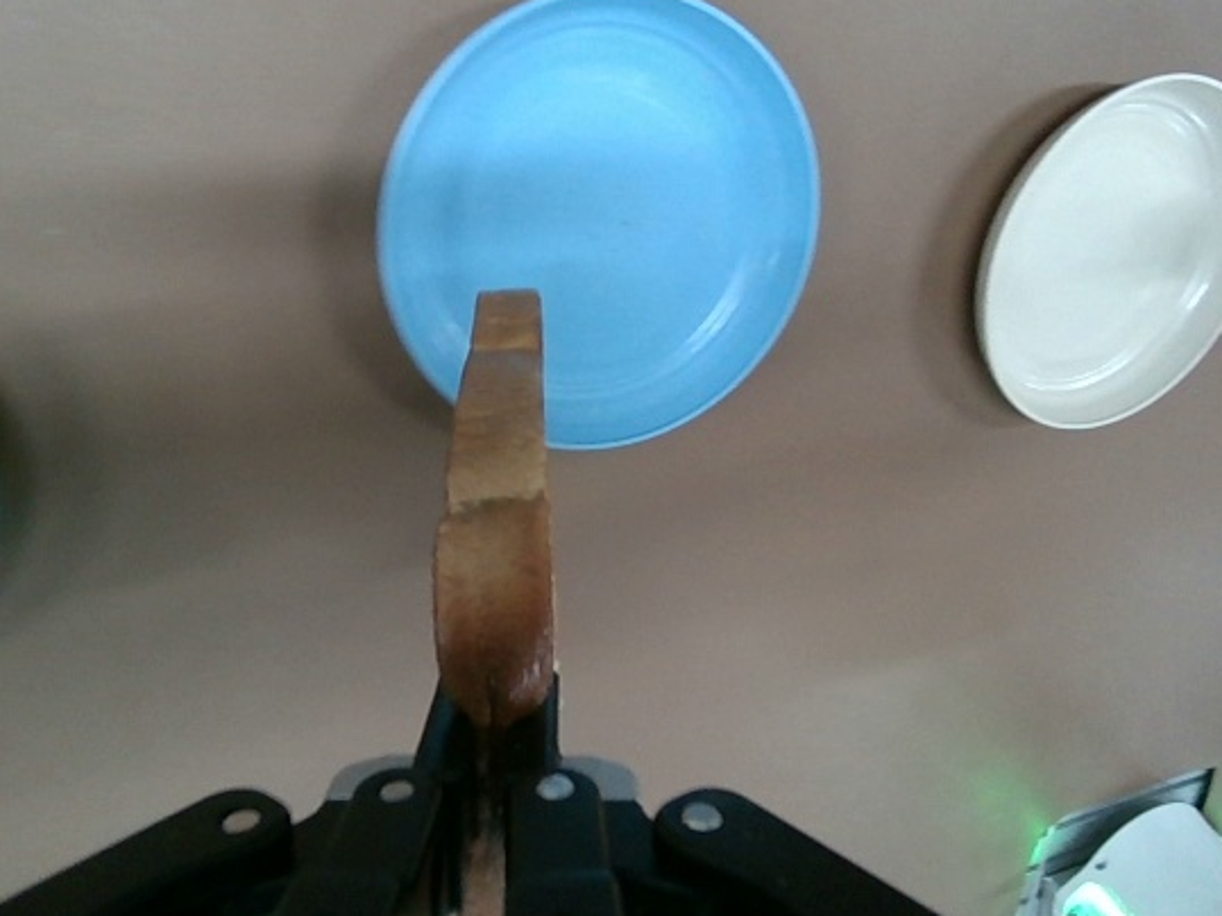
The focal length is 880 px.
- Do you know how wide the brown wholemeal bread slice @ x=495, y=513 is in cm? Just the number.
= 1.5
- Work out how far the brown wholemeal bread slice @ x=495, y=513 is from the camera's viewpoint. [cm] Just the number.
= 12.7
